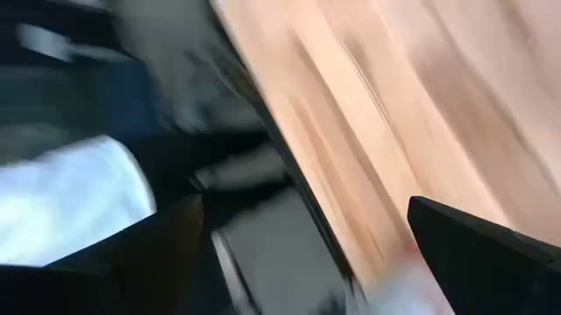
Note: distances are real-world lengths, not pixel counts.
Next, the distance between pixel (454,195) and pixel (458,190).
0.7 centimeters

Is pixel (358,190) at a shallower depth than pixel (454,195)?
nope

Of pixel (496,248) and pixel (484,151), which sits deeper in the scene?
pixel (484,151)

